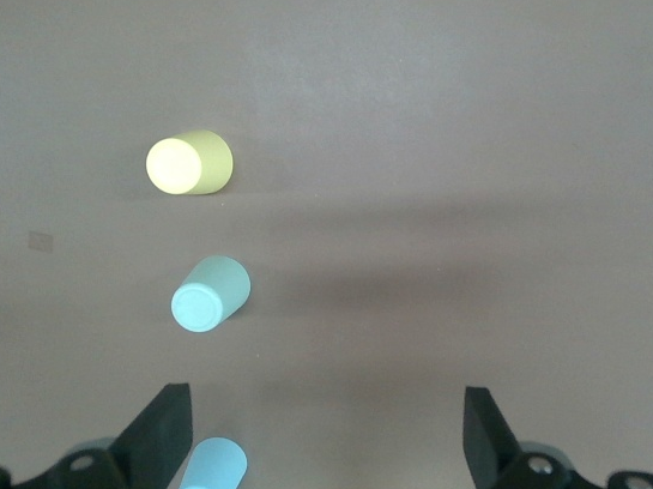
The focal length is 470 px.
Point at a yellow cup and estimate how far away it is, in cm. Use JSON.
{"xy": [188, 163], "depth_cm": 46.6}
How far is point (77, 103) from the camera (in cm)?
53.5
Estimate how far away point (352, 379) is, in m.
0.597
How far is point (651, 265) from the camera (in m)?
0.560
